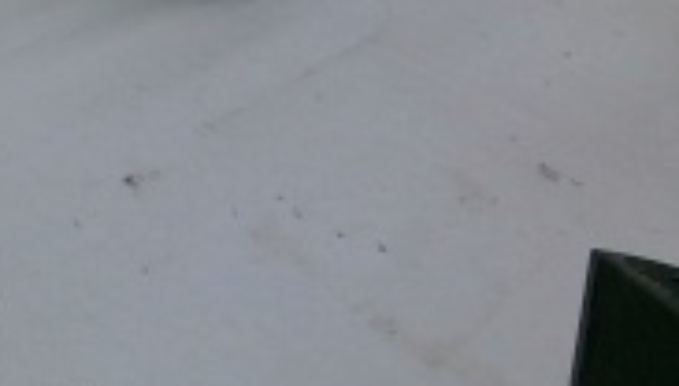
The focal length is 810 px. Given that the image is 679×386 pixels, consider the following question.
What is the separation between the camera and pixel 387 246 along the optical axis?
0.262 metres

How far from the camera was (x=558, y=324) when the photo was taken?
0.245 metres

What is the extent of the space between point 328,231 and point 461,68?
4.56 inches

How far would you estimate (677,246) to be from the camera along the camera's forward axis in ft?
0.906

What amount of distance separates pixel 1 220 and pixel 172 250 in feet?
0.193

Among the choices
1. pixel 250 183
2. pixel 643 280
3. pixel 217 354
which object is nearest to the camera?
pixel 643 280

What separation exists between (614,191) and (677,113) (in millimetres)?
60

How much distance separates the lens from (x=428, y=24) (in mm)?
372

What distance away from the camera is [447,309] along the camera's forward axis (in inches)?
9.60

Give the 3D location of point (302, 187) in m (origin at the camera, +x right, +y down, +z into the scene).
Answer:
(-0.014, -0.002, 0.280)

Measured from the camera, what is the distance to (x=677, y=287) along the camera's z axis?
3.70 inches

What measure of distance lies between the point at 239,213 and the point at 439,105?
0.100m

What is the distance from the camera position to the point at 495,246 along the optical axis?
0.267m

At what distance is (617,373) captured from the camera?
98 mm

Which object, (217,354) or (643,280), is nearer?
(643,280)

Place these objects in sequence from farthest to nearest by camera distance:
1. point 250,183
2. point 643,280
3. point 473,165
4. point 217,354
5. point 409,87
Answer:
point 409,87 → point 473,165 → point 250,183 → point 217,354 → point 643,280

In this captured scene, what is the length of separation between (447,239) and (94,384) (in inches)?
4.76

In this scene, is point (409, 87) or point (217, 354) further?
point (409, 87)

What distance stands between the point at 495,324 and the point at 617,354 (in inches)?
5.72

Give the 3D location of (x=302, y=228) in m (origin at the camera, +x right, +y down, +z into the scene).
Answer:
(-0.013, 0.012, 0.264)

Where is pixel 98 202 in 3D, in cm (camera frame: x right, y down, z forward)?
(-8.1, 0.3, 26.4)

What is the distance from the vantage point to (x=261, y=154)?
29.2 cm

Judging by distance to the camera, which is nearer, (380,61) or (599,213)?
(599,213)
